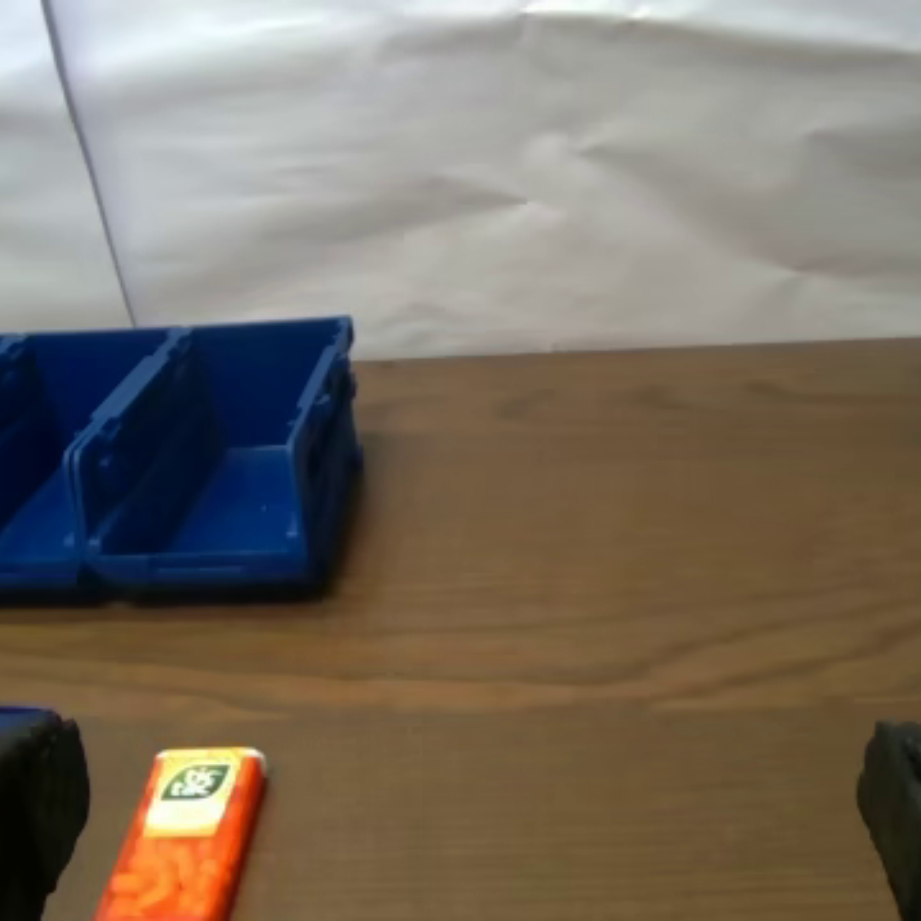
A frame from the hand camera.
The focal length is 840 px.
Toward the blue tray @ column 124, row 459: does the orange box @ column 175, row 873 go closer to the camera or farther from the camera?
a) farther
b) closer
a

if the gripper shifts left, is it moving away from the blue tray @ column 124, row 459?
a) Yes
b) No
b

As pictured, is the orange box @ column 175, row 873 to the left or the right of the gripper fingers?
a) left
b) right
a

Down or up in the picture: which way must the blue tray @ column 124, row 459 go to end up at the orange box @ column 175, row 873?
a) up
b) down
b

